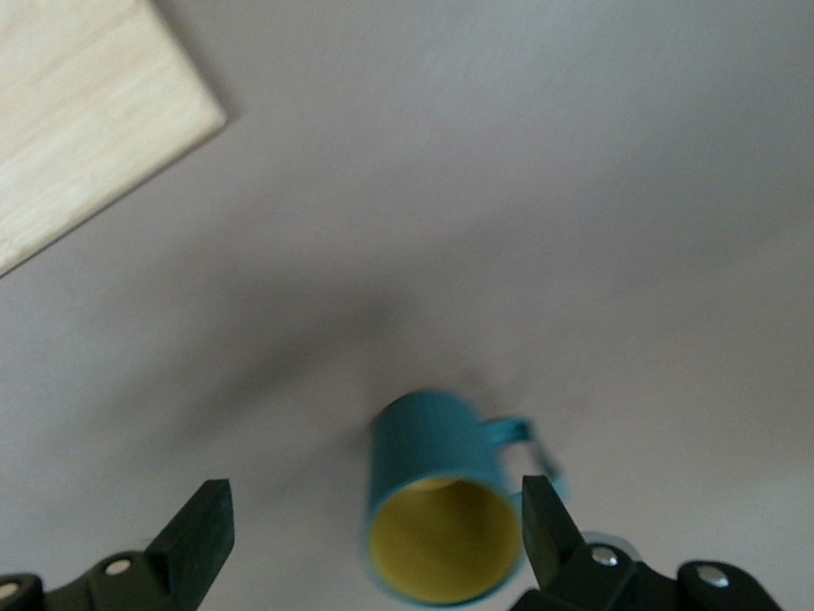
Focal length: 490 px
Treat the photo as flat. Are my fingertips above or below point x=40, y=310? below
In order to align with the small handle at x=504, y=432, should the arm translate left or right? right
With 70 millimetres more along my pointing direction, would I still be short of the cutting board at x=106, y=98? yep
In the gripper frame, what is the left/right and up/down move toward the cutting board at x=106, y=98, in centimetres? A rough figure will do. left 14 centimetres and up 15 centimetres
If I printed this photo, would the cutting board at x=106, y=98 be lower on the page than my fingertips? nope
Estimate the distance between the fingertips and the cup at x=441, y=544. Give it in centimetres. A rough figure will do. approximately 12 centimetres
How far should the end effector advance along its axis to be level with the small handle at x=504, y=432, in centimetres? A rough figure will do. approximately 14 centimetres
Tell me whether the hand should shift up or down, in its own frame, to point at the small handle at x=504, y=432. down
